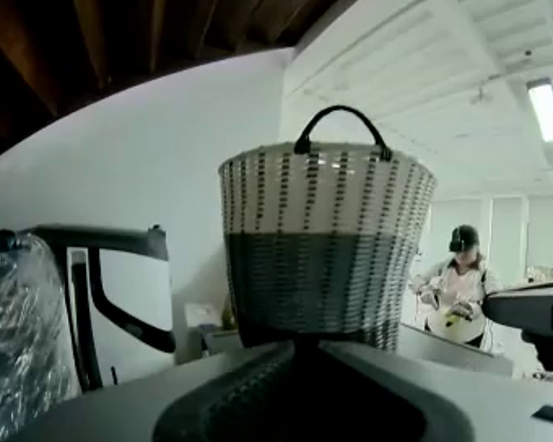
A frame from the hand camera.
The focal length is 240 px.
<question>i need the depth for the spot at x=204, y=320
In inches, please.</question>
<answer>44.0 in</answer>
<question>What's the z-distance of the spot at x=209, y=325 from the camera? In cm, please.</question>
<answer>107.1 cm</answer>
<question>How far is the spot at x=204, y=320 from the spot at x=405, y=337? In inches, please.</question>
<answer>35.0 in</answer>
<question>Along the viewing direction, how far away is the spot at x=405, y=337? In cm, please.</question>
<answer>60.3 cm</answer>
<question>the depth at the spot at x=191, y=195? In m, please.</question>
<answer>1.436 m</answer>
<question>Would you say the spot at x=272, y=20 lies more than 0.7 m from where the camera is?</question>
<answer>Yes</answer>
